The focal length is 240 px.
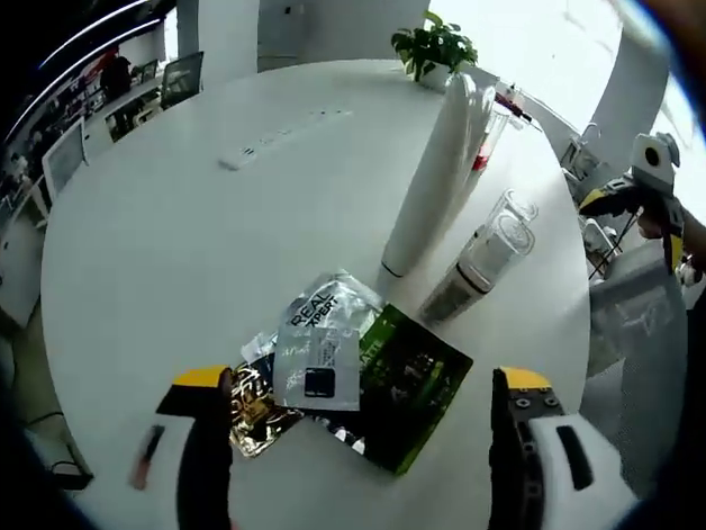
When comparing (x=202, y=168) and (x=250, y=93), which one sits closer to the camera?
(x=202, y=168)

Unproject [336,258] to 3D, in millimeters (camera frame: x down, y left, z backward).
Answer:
(-6, 16, -225)

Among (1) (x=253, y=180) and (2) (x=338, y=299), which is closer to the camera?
(2) (x=338, y=299)

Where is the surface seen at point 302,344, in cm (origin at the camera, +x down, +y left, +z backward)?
(6.2, 3.9, -17.4)

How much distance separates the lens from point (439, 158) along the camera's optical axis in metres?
0.097

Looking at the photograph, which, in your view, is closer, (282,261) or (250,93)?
(282,261)

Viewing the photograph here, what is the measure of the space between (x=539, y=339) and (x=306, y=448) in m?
0.260

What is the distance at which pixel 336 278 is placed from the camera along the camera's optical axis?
8.30 inches

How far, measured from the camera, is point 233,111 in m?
0.413

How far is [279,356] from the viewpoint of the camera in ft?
0.547

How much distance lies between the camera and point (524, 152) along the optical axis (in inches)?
20.26

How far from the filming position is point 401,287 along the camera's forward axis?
0.216 metres

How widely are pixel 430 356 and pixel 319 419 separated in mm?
100

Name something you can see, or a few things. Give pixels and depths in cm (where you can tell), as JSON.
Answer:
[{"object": "tall white bottle", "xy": [425, 181], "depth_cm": 11.2}, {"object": "white power strip", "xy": [279, 140], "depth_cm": 33.8}, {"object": "green packet", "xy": [410, 384], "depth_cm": 16.4}, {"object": "red pump", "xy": [480, 162]}, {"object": "small clear-capped bottle", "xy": [487, 260]}, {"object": "gold packet", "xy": [256, 410], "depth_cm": 14.2}]

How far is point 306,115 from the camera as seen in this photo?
0.404 m

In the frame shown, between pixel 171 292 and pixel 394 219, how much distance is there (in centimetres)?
25.2

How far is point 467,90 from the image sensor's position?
0.065m

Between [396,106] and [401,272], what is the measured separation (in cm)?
52.1
